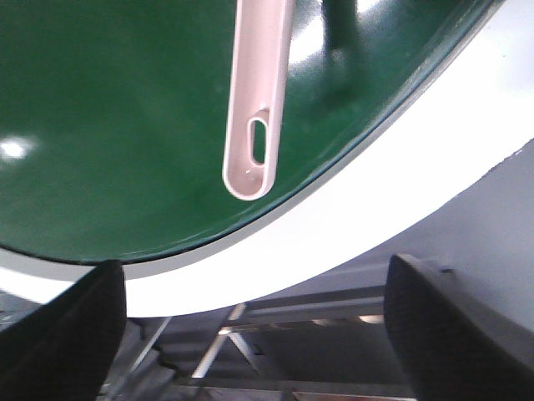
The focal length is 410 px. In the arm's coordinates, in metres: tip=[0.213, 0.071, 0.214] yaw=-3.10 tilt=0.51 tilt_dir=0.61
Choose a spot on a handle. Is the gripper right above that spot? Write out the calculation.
Handle: at (264, 21)
Going straight down, the gripper lands at: (384, 63)
Gap right in the picture ≈ -0.057 m
Gap up in the picture ≈ 0.035 m
Picture right, in the arm's axes = (cos(yaw), sin(yaw)) = (cos(-3.10), sin(-3.10)) = (-0.999, -0.042)
Picture up, in the arm's axes = (-sin(yaw), cos(yaw)) = (0.042, -0.999)
Move = gap right · picture right + gap up · picture up = -0.057 · (-0.999, -0.042) + 0.035 · (0.042, -0.999) = (0.058, -0.033) m
Target = tip + move = (0.213, 0.071) + (0.058, -0.033) = (0.271, 0.038) m
Distance to move = √(0.058² + (-0.033)²) = 0.067 m
Lined up (within 0.02 m)? 0.067 ≥ 0.02, so no
